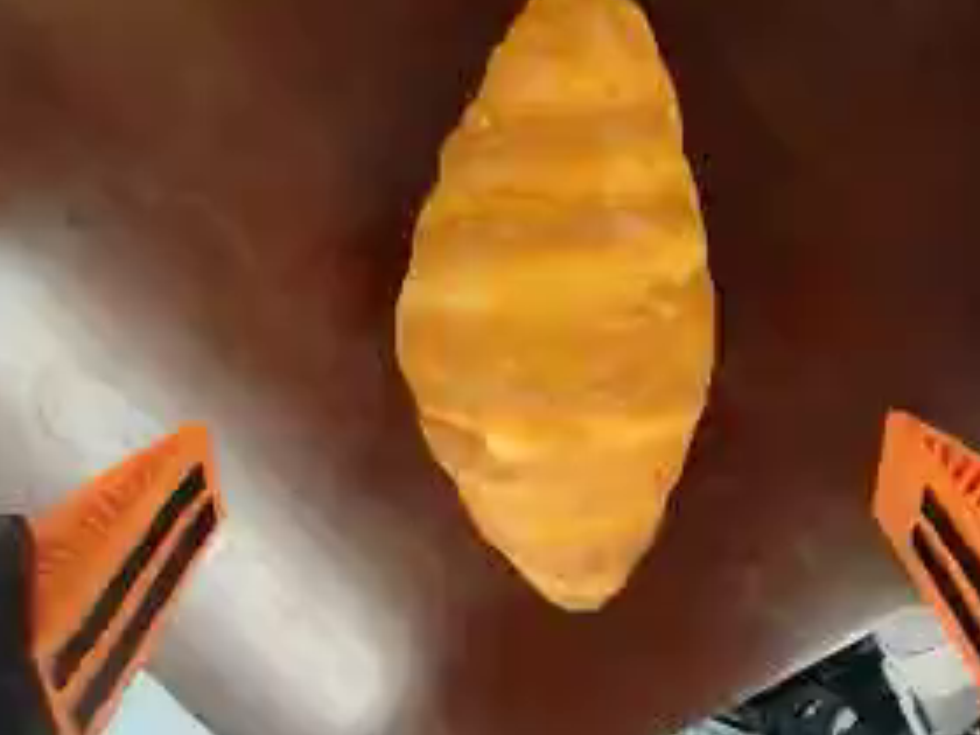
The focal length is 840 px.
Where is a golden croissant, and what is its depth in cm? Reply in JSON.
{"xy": [558, 306], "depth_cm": 15.9}
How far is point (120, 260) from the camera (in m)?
0.207
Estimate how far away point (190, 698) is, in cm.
24.8
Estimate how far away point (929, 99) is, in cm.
18.6
